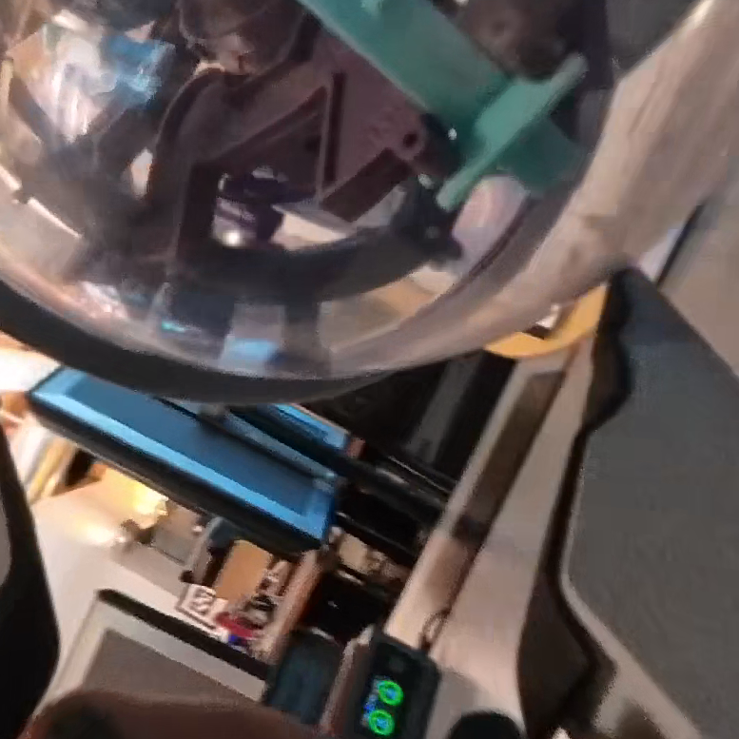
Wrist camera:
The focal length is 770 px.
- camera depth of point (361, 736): 44.8 cm
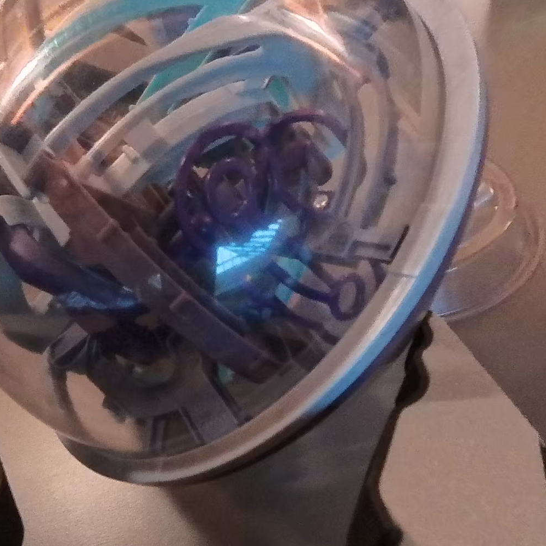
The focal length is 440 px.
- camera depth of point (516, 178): 25.3 cm
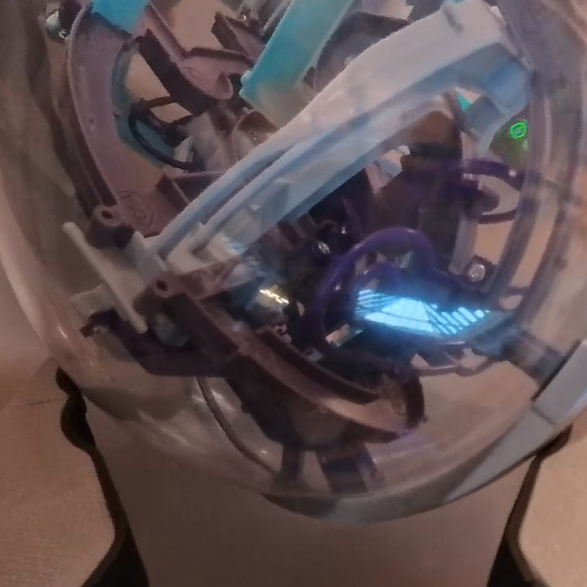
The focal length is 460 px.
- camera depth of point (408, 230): 8.2 cm
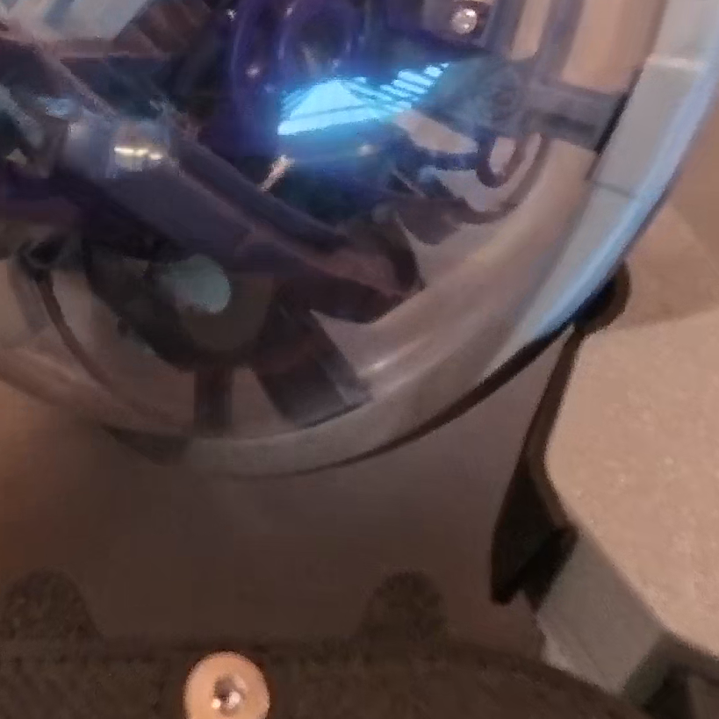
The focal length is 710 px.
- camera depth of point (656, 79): 7.8 cm
